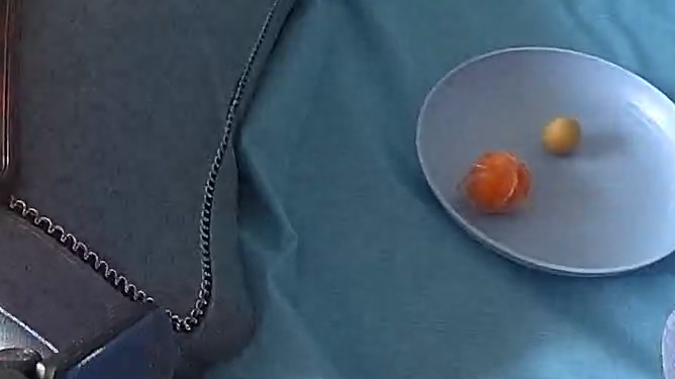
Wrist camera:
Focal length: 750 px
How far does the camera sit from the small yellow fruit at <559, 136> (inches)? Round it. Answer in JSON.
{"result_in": 20}
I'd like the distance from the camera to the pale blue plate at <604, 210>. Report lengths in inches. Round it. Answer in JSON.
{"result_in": 19}
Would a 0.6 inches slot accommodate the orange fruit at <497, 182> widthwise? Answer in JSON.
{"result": false}
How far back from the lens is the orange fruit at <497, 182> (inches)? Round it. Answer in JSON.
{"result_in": 18}
